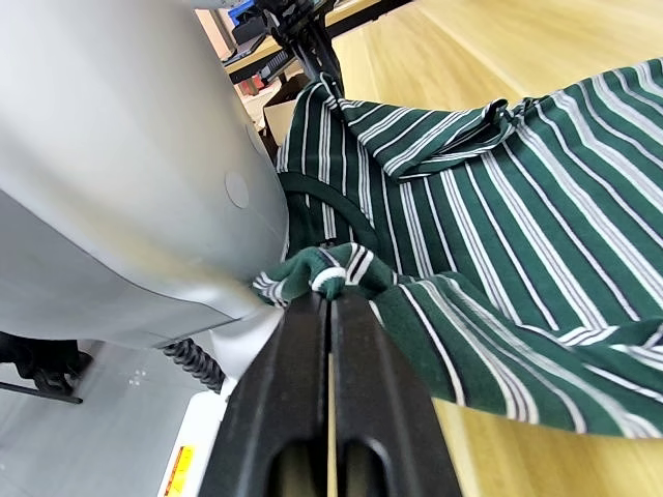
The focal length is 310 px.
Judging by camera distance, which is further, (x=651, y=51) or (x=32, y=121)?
(x=651, y=51)

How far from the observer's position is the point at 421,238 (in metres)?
0.235

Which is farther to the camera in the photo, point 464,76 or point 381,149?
point 464,76

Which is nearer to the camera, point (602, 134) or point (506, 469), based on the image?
point (506, 469)

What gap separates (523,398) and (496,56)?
44.9 cm

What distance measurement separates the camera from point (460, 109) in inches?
13.41

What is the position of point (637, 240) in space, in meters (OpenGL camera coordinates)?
(0.168, 0.015, -0.171)

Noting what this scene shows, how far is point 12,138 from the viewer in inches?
4.08

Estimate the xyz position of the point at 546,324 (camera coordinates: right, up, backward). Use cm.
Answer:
(11.3, -3.0, -16.6)

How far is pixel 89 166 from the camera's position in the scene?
0.402 ft

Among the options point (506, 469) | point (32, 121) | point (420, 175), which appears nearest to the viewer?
point (32, 121)

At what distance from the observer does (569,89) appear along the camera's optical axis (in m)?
0.260

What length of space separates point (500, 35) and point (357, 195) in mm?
382

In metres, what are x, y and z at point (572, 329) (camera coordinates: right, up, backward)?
(0.123, -0.032, -0.160)

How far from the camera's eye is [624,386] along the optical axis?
0.133 meters

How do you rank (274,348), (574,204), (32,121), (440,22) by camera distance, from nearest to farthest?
(274,348), (32,121), (574,204), (440,22)

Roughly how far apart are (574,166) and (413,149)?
118mm

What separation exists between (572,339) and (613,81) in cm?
23.7

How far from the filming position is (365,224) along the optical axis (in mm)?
240

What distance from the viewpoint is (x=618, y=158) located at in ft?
0.678

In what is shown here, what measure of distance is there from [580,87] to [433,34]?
0.394 meters

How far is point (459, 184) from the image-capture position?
25.5 centimetres

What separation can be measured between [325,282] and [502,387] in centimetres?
8.5
